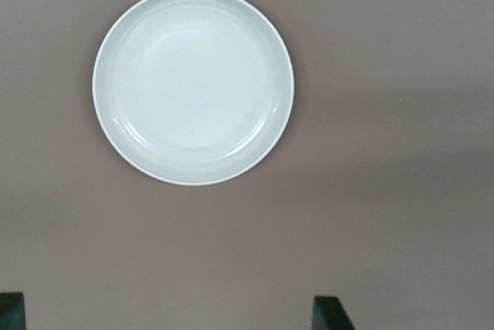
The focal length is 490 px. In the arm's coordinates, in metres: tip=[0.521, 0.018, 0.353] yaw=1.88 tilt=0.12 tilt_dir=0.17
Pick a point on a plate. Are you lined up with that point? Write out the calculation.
Plate: at (195, 81)
Going straight down, the gripper lands at: (197, 107)
Gap right in the image ≈ -0.001 m
Gap up in the image ≈ 0.027 m
Image right, in the arm's axes = (cos(yaw), sin(yaw)) = (cos(1.88), sin(1.88)) = (-0.304, 0.953)
Image up, in the arm's axes = (-sin(yaw), cos(yaw)) = (-0.953, -0.304)
Move = gap right · image right + gap up · image up = -0.001 · (-0.304, 0.953) + 0.027 · (-0.953, -0.304) = (-0.025, -0.009) m
Target = tip + move = (0.521, 0.018) + (-0.025, -0.009) = (0.496, 0.009) m
Distance to move = √((-0.025)² + (-0.009)²) = 0.027 m
Lined up (within 0.02 m)? 0.027 ≥ 0.02, so no
